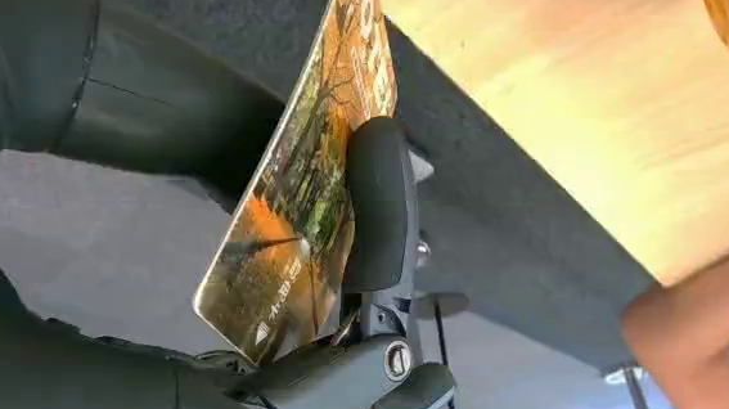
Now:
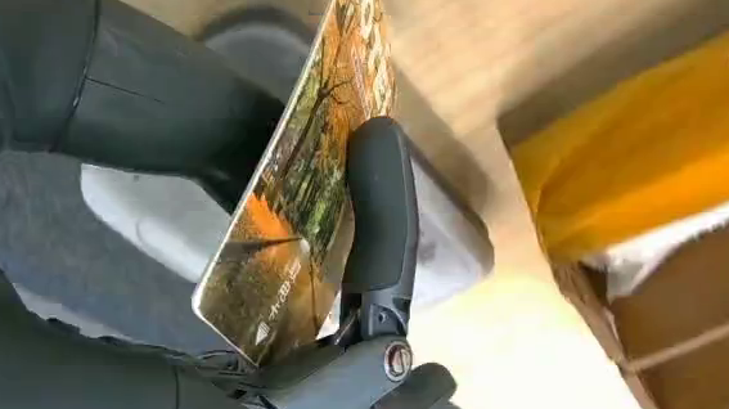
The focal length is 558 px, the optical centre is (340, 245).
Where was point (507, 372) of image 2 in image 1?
[545, 66]
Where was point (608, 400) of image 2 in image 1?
[653, 111]
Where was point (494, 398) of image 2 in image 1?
[528, 105]
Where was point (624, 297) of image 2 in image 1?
out of view
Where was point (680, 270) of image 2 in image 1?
out of view
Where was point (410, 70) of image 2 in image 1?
out of view
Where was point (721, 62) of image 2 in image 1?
out of view
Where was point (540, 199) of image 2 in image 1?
out of view
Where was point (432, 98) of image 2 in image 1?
out of view
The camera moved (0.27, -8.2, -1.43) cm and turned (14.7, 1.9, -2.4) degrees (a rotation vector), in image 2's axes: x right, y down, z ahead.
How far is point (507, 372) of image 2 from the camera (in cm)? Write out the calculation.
In image 1: (545, 66)
Lens distortion: small
Corrected for the turn = (545, 66) rotated by (-14.7, -1.9, 2.4) degrees = (520, 224)
Shift in y = 224 − 372 = -148 px
Pixels from centre = 224 − 245 = -21 px
Depth = (focal length × move down − pixels from centre × move ahead) / shift = (558 × (-8.2) − (-21) × (-1.43)) / (-148) = (-4575.6 − 30.03) / (-148) = -4605.63 / (-148) = 31.1 cm
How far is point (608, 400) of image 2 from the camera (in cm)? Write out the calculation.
In image 1: (653, 111)
Lens distortion: small
Corrected for the turn = (653, 111) rotated by (-14.7, -1.9, 2.4) degrees = (624, 270)
Shift in y = 270 − 400 = -130 px
Pixels from centre = 270 − 245 = 25 px
Depth = (focal length × move down − pixels from centre × move ahead) / shift = (558 × (-8.2) − 25 × (-1.43)) / (-130) = (-4575.6 − (-35.75)) / (-130) = -4539.85 / (-130) = 34.9 cm
